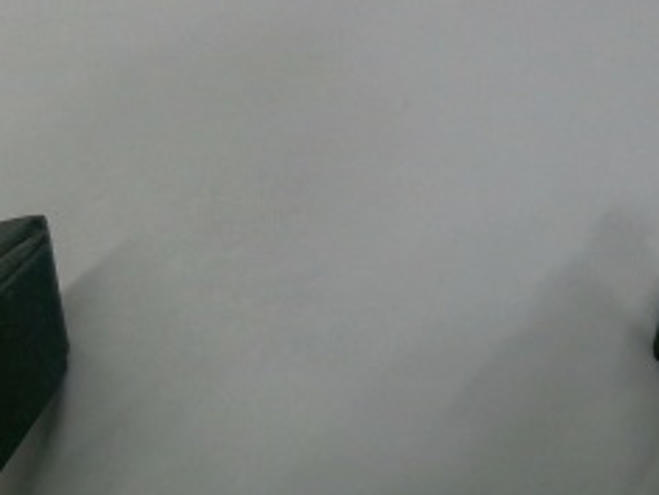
**Can you tell how far the spot at <294, 490> is from the camera? Report lengths in centimeters.**
9.5cm

**does the camera sit more than 5.3cm from the spot at <420, 465>
Write 1 for yes and 0 for no.**
1

**camera to the spot at <523, 334> distance pls
Report lengths in centimeters.**
10.8cm

**Taking depth into account, what's the distance between the spot at <420, 465> and the spot at <333, 272>? Report lengths in centimeters.**
3.6cm

**How far is the spot at <93, 342> from me, looking through this camera? Report lengths in centimeters.**
9.4cm

**What is the direct line distance between the spot at <221, 392> and the spot at <93, 342>? Report lengths in centimeters.**
2.2cm

**Tell me the distance from the viewpoint to the spot at <221, 392>. Report lengths in centimeters.**
10.1cm

